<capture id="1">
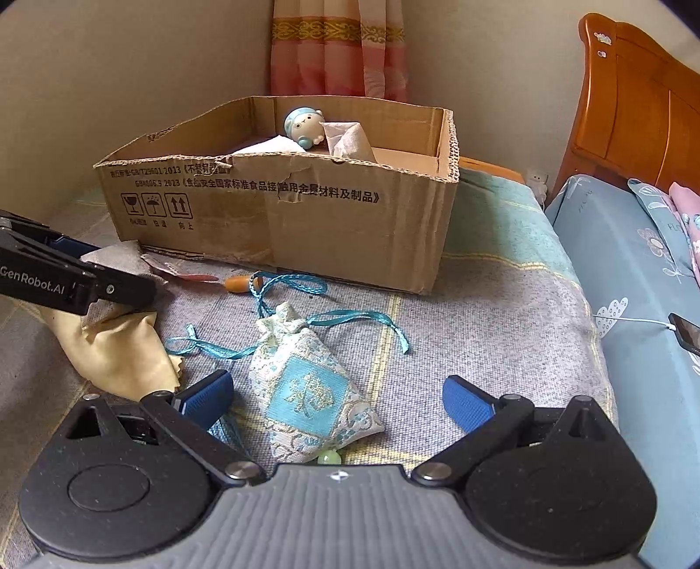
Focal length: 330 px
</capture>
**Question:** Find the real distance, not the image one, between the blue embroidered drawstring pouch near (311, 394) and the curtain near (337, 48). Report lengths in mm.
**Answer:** 790

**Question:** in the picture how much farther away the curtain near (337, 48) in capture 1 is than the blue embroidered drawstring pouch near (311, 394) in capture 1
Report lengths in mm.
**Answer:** 473

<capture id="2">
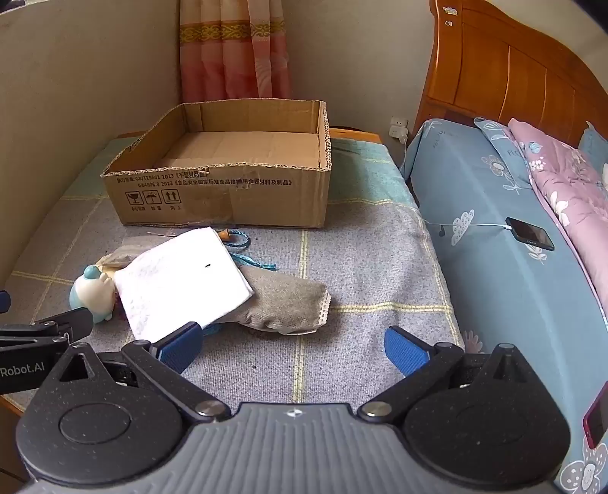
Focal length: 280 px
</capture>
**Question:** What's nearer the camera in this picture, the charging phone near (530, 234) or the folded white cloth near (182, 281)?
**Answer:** folded white cloth

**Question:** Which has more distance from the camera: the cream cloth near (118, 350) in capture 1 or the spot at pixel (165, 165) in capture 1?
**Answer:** spot at pixel (165, 165) in capture 1

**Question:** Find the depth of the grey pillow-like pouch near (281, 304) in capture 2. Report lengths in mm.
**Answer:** 213

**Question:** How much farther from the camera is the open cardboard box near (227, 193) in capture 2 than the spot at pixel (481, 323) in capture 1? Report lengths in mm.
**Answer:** 92

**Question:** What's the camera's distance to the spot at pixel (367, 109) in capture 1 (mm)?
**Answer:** 328

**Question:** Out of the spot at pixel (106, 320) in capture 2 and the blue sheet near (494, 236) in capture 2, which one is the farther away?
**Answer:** blue sheet near (494, 236) in capture 2

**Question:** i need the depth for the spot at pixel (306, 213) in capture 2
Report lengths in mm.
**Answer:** 288

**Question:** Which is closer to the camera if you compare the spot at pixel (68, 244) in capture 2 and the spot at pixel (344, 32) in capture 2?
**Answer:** spot at pixel (68, 244) in capture 2

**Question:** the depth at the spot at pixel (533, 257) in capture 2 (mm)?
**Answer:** 464

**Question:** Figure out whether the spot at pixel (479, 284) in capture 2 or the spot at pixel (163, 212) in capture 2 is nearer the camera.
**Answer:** spot at pixel (163, 212) in capture 2

